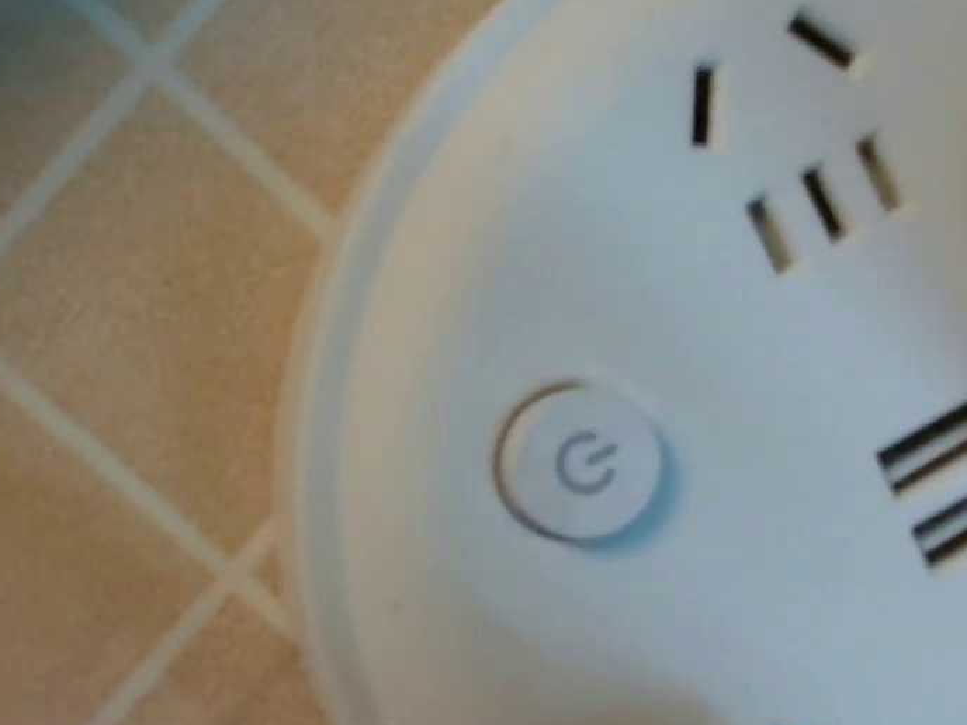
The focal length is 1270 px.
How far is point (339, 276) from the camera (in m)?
0.120
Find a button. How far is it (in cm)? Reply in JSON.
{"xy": [579, 468], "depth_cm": 11.8}
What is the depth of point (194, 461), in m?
0.146
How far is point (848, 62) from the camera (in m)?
0.119
